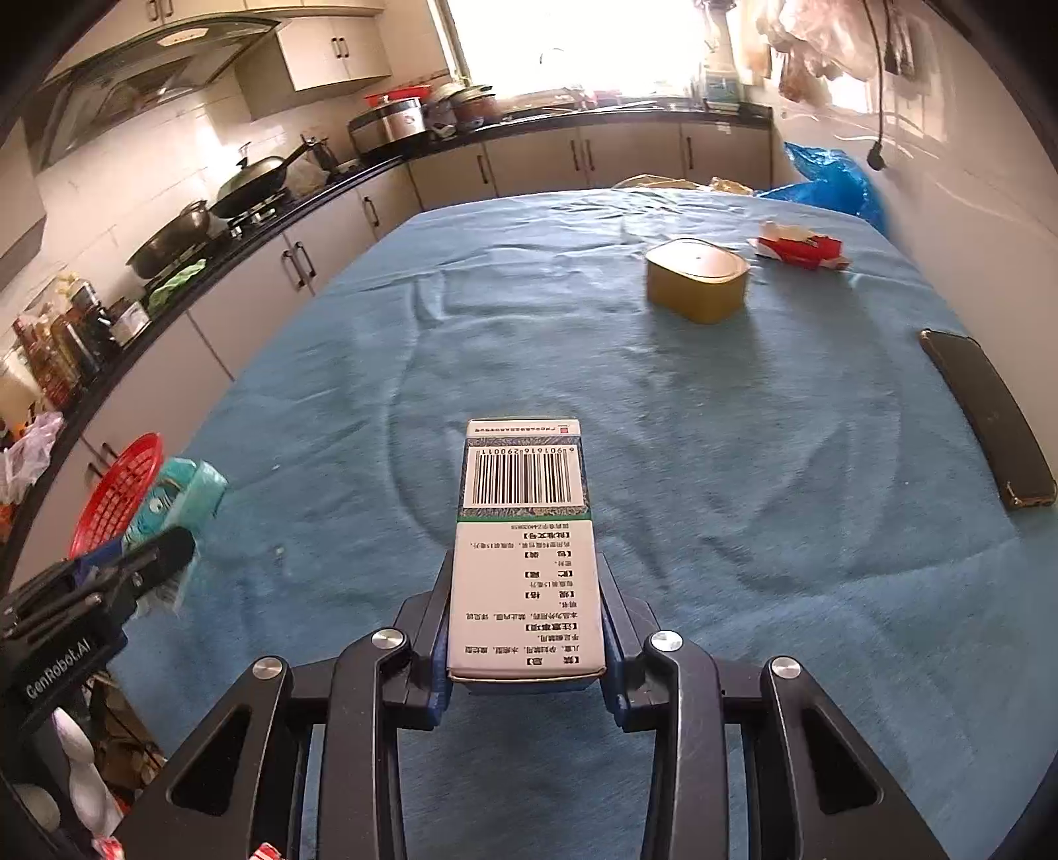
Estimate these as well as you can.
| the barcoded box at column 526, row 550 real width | 3.3 centimetres |
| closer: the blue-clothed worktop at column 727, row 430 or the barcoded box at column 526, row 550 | the barcoded box |
